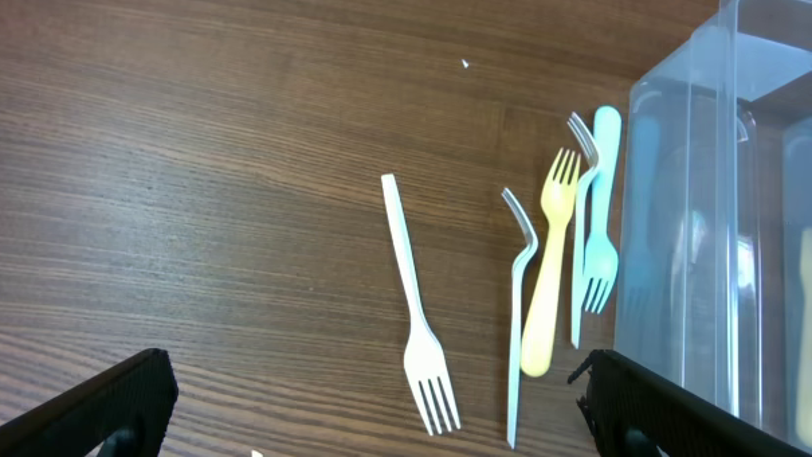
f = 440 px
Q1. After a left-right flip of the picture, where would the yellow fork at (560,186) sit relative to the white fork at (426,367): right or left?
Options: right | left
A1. left

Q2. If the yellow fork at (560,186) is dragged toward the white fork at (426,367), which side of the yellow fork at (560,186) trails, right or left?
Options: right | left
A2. right

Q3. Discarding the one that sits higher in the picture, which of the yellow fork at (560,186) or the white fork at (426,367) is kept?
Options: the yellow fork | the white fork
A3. the white fork

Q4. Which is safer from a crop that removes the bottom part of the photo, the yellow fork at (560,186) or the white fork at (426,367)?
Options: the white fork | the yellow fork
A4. the yellow fork

